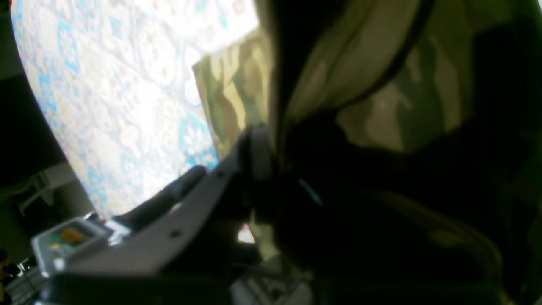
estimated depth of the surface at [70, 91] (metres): 0.451
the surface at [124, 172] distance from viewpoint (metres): 0.449
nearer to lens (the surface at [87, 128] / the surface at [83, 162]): surface at [87, 128]
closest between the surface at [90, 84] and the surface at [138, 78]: surface at [138, 78]
